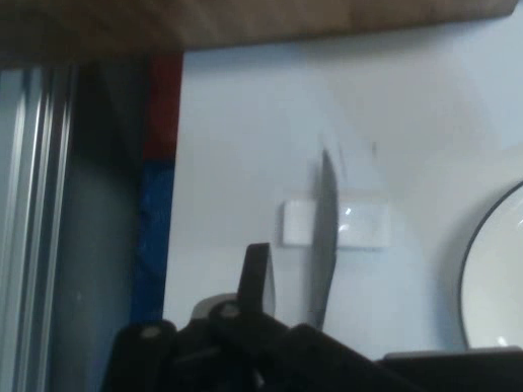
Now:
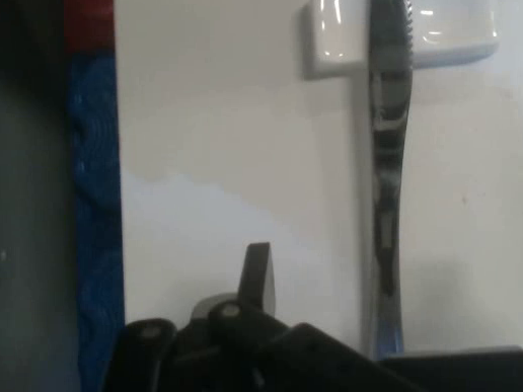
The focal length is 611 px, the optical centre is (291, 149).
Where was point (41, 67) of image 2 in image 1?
[125, 167]
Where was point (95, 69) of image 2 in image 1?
[162, 177]
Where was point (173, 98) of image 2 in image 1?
[201, 248]
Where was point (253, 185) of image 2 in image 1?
hidden
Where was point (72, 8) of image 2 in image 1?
[152, 131]
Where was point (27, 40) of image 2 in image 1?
[118, 147]
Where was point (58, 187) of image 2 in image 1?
[125, 255]
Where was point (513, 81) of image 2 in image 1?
[398, 267]
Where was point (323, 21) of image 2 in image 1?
[290, 219]
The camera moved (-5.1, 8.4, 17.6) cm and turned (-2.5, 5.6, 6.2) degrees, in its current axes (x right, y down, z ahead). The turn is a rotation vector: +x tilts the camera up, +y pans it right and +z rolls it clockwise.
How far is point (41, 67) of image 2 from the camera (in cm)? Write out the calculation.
Same point in image 1: (125, 167)
Lens distortion: small
Corrected for the turn = (125, 167) rotated by (2.5, -5.6, -6.2) degrees = (61, 162)
Shift in y = 162 - 67 = 95 px
Pixels from centre = 162 - 149 = 13 px
Depth = (focal length * move down - pixels from centre * move ahead) / shift = (611 * 8.4 - 13 * 17.6) / 95 = (5132.4 - 228.8) / 95 = 4903.6 / 95 = 51.6 cm
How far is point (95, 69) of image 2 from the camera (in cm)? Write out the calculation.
Same point in image 1: (162, 177)
Lens distortion: small
Corrected for the turn = (162, 177) rotated by (2.5, -5.6, -6.2) degrees = (101, 168)
Shift in y = 168 - 69 = 99 px
Pixels from centre = 168 - 149 = 19 px
Depth = (focal length * move down - pixels from centre * move ahead) / shift = (611 * 8.4 - 19 * 17.6) / 99 = (5132.4 - 334.4) / 99 = 4798 / 99 = 48.5 cm
